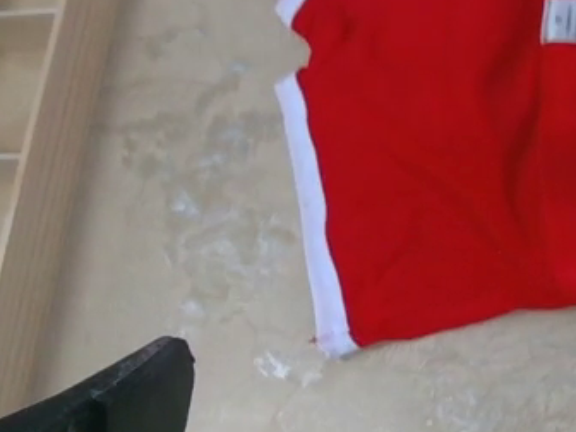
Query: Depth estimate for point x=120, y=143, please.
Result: 55.8 cm
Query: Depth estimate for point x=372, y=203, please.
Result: 44.9 cm
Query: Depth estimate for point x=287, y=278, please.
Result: 46.9 cm
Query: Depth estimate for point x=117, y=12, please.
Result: 59.9 cm
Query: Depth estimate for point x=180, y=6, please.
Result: 57.7 cm
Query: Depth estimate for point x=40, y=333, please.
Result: 52.7 cm
